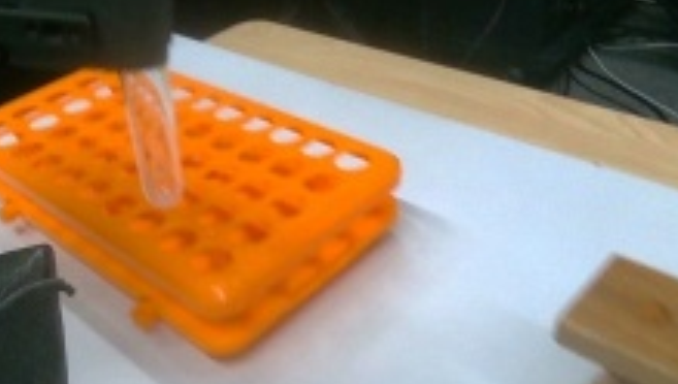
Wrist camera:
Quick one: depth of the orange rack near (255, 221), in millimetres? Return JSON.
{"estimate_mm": 292}

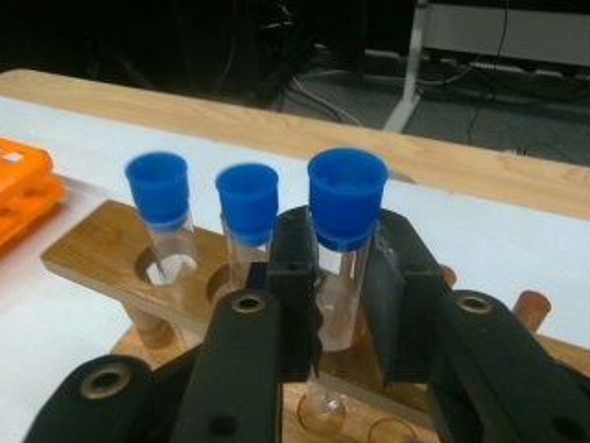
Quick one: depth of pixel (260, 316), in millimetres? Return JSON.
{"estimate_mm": 65}

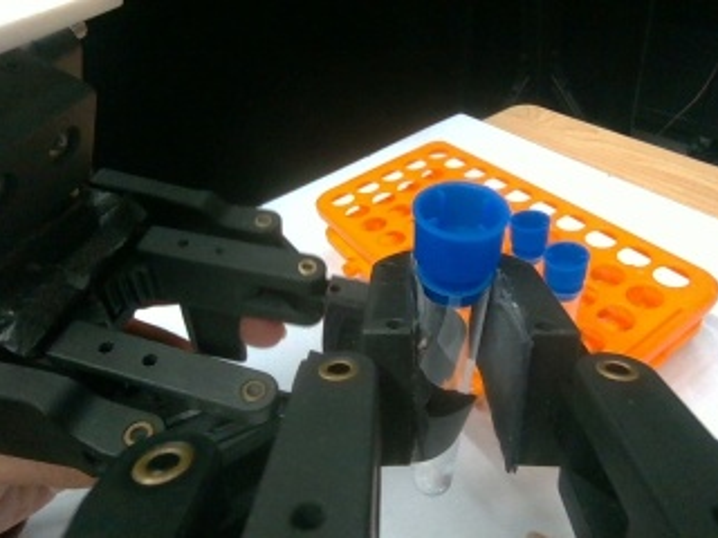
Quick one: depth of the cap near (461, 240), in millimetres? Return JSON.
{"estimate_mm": 64}

